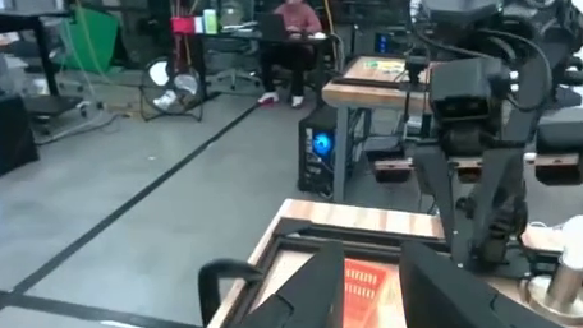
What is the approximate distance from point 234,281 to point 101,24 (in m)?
5.318

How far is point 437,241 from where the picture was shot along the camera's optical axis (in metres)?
0.721

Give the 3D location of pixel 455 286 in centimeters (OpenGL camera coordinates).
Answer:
(3.1, -2.3, -7.3)

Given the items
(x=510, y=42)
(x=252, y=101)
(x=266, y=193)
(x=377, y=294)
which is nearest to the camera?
(x=510, y=42)

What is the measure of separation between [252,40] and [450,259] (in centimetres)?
416.4

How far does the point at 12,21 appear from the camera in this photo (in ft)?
11.871

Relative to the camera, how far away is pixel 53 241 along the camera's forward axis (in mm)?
2361

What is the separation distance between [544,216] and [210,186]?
2234 millimetres

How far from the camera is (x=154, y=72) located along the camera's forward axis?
451.1 centimetres

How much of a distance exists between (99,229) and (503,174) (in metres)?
2.535

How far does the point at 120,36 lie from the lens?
17.778ft

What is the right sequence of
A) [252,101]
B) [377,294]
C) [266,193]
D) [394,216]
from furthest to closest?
[252,101]
[266,193]
[394,216]
[377,294]

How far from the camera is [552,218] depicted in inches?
94.91

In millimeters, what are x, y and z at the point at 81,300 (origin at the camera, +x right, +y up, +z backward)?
(-927, -611, -1905)

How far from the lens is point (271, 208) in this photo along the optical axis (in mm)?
2667

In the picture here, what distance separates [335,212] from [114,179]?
2635 mm

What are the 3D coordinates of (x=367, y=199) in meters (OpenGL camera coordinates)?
(0.433, -0.203, -2.300)

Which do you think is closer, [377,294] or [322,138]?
[377,294]

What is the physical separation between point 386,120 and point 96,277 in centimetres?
233.8

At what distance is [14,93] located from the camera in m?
3.268

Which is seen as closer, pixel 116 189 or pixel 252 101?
pixel 116 189

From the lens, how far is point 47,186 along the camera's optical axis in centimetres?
301.4

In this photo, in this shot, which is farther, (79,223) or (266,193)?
(266,193)
